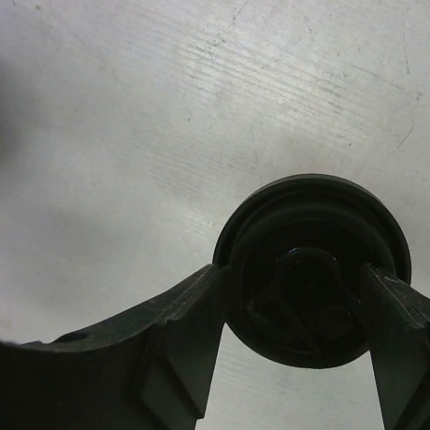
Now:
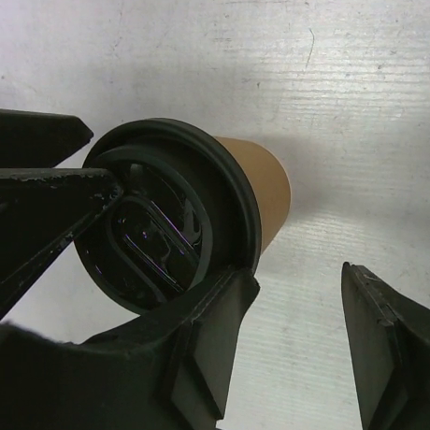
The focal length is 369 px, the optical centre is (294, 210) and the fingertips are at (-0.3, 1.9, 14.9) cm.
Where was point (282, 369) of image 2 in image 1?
[269, 397]
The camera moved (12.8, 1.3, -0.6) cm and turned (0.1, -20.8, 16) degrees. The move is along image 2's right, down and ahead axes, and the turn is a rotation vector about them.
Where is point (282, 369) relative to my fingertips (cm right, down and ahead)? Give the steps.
Match in image 1: (269, 397)
Lens distortion: small
Corrected for the turn = (269, 397) rotated by (-0.1, 20.8, -16) degrees = (463, 391)
Disparity in x = 463 - 282 = 181 px
Pixels from centre = 463 - 294 = 169 px
Depth = (focal length * move right - pixels from centre * move ahead) / disparity = (369 * 12.8 - 169 * (-0.6)) / 181 = (4723.2 - (-101.4)) / 181 = 4824.6 / 181 = 26.7 cm
Right of the camera = (x - centre x) * depth / focal length = (282 - 294) * 26.7 / 369 = -0.9 cm
Down from the camera = (y - centre y) * depth / focal length = (369 - 210) * 26.7 / 369 = 11.5 cm
From the fingertips = (right, down, depth) - fingertips = (-0.9, 11.5, 26.7) - (-0.3, 1.9, 14.9) = (-0.6, 9.6, 11.8) cm
Between the fingers? no
